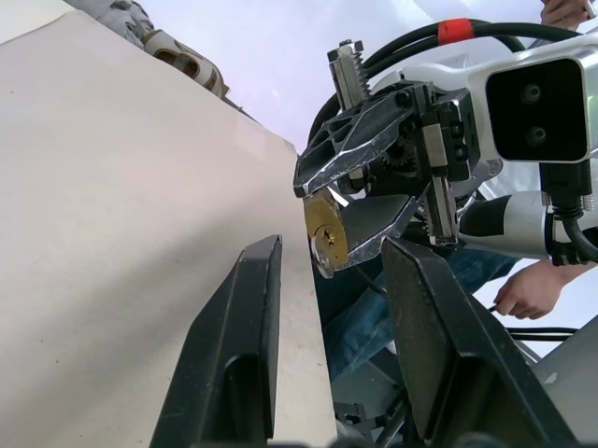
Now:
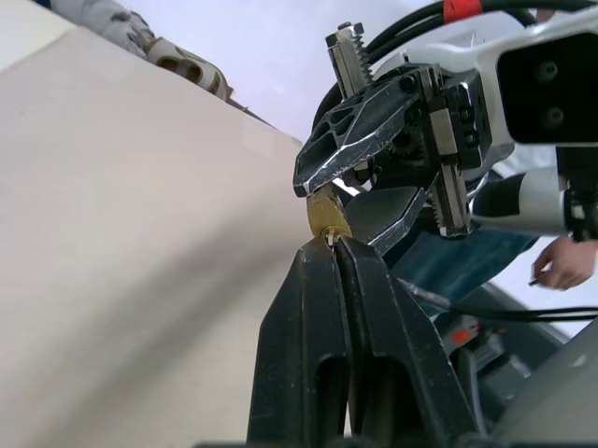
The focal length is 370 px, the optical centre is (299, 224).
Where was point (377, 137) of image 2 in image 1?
[372, 146]
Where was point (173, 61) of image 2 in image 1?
[171, 54]
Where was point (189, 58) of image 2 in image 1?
[187, 53]
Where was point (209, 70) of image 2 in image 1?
[207, 67]
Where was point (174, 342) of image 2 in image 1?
[152, 336]
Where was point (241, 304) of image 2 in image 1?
hidden
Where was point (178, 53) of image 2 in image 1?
[177, 47]
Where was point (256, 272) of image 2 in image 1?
hidden
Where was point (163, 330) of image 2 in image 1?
[143, 323]
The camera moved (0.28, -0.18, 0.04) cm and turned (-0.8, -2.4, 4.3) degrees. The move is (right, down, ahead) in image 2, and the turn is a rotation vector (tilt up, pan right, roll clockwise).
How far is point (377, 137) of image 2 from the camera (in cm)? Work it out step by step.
Match in image 1: (372, 146)
Lens distortion: small
Corrected for the turn = (372, 146) rotated by (0.8, 2.4, -4.3) degrees = (382, 134)
Parallax in x = 382 - 377 = 5 px, too small to triangulate
Depth by eye ~ 11.9 cm
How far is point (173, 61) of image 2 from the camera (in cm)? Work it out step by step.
Match in image 1: (171, 54)
Lens distortion: small
Corrected for the turn = (171, 54) rotated by (0.8, 2.4, -4.3) degrees = (175, 60)
Parallax in x = 175 - 173 = 2 px, too small to triangulate
Depth by eye ~ 80.8 cm
